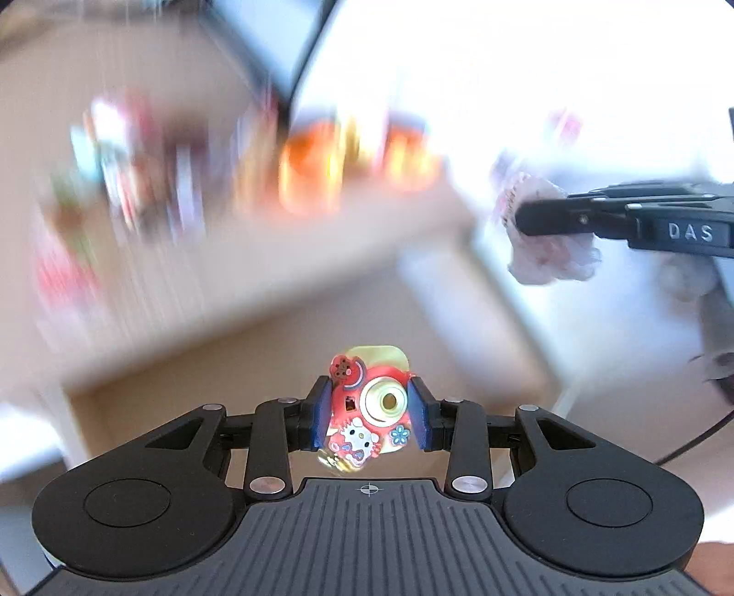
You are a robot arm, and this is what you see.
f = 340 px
For this photo, is the spot at [285, 266] or the point at [123, 329] closer to the camera?
Answer:
the point at [123, 329]
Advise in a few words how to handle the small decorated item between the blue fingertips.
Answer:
Grip it gently by its sides.
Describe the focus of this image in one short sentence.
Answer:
The near gripper is sharp, while the background is heavily blurred.
Tell me by how much the point at [533, 172] is farther from the camera than the point at [560, 445]. Report lengths in inches.
Answer:
~9 inches
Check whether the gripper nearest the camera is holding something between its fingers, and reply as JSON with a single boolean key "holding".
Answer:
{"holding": true}
